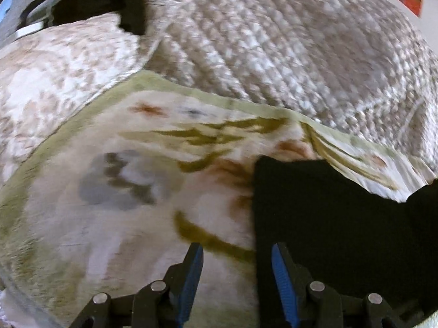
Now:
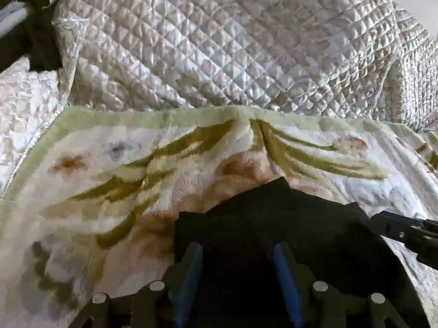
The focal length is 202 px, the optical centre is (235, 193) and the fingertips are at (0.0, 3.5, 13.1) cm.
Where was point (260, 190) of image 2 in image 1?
[312, 162]
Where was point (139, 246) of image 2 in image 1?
[214, 176]
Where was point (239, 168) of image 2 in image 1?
[293, 147]
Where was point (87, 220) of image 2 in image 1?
[169, 149]
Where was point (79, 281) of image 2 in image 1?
[158, 187]
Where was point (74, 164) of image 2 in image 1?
[153, 111]
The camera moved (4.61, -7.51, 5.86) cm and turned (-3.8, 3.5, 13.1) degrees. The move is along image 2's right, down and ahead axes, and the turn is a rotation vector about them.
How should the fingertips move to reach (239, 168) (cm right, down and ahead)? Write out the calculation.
In image 1: (293, 147)
Lens distortion: small
Without the rotation = (293, 147) rotated by (3.8, -3.5, -13.1) degrees = (268, 123)
Shift in y = 123 - 168 = -45 px
Pixels from centre = 123 - 193 = -70 px
Depth = (focal length * move down - pixels from centre * move ahead) / shift = (202 * (-7.51) - (-70) * 5.86) / (-45) = (-1517.02 - (-410.2)) / (-45) = -1106.82 / (-45) = 24.6 cm
Right of the camera = (x - centre x) * depth / focal length = (239 - 235) * 24.6 / 202 = 0.5 cm
Down from the camera = (y - centre y) * depth / focal length = (168 - 193) * 24.6 / 202 = -3.0 cm
From the fingertips = (right, down, depth) - fingertips = (0.5, -3.0, 24.6) - (0.0, 3.5, 13.1) = (0.5, -6.5, 11.5) cm
Between the fingers? no
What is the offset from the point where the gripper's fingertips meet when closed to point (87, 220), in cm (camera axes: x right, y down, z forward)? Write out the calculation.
In image 1: (169, 149)
Lens distortion: too large to triangulate
Estimated depth: about 16.5 cm
Right of the camera: about -15.2 cm
Down from the camera: about 2.8 cm
From the fingertips = (right, down, depth) - fingertips = (-15.2, 2.8, 16.5) - (0.0, 3.5, 13.1) = (-15.2, -0.7, 3.4) cm
Between the fingers? no
